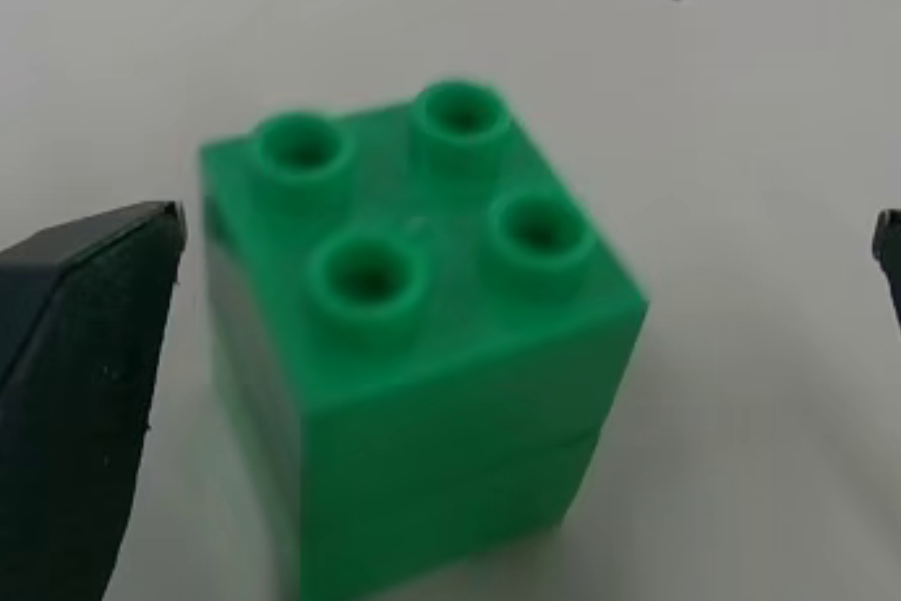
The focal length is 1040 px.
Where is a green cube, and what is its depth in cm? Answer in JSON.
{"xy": [419, 335], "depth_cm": 8.6}
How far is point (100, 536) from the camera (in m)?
0.08
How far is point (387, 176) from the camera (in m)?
0.10
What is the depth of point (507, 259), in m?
0.09
